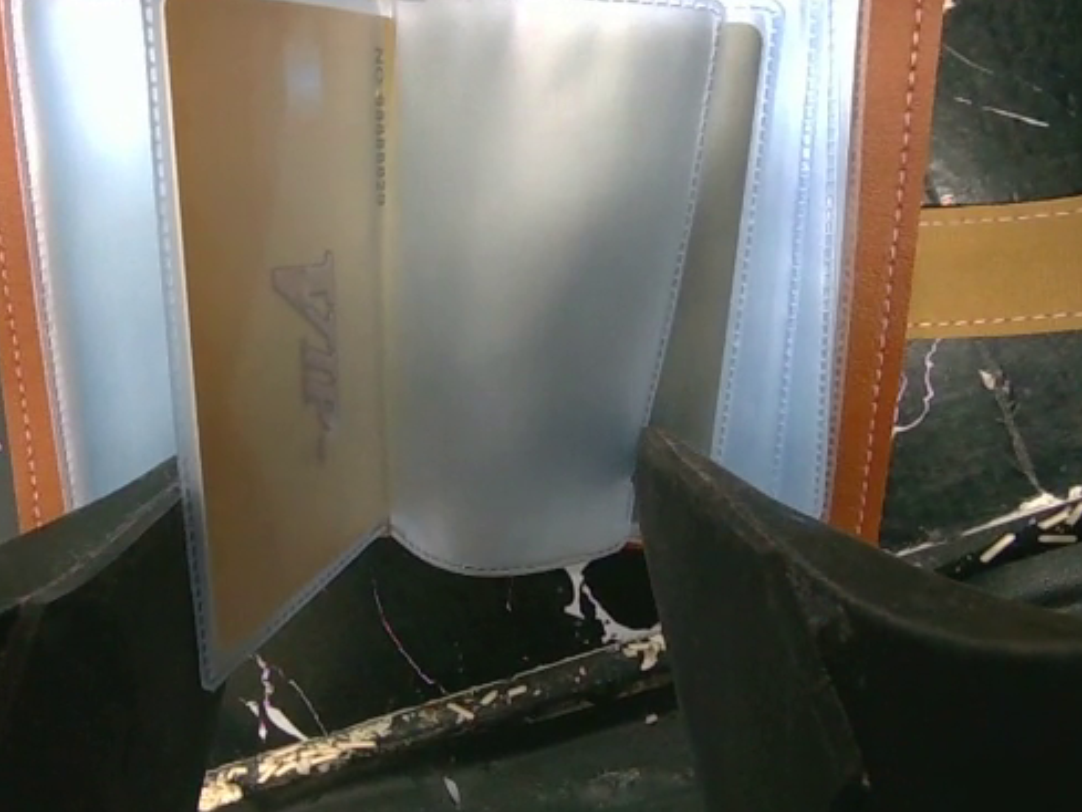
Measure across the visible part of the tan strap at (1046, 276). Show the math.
Actual size ≈ 2.1 cm
Edges: (1039, 203), (1052, 330)
Size in pixels = √((1052 - 1039)² + (330 - 203)²) = 128 px
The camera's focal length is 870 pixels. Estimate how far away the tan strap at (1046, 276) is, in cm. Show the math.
Depth = focal length · actual size / size in pixels = 870 · 2.1 / 128 = 14.3 cm
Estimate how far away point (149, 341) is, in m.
0.142
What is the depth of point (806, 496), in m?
0.144
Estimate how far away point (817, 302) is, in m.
0.136
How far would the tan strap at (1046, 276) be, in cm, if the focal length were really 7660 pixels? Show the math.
Depth = focal length · actual size / size in pixels = 7660 · 2.1 / 128 = 125.7 cm
